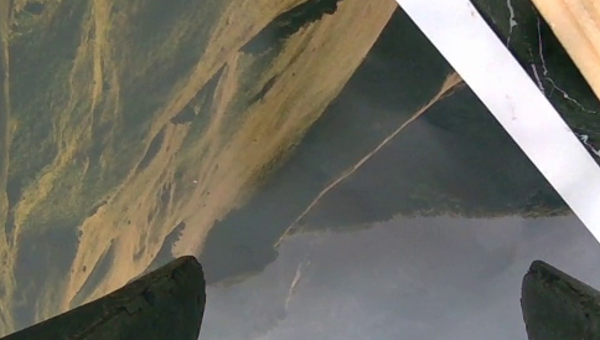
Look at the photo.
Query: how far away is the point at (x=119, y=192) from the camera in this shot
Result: approximately 17.2 cm
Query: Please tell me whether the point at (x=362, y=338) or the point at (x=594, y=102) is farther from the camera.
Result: the point at (x=362, y=338)
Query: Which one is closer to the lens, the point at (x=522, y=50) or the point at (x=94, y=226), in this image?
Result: the point at (x=522, y=50)
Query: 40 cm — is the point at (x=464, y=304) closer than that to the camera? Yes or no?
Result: yes
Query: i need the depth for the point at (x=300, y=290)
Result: approximately 18.0 cm
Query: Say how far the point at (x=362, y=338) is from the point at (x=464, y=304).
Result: approximately 4.1 cm
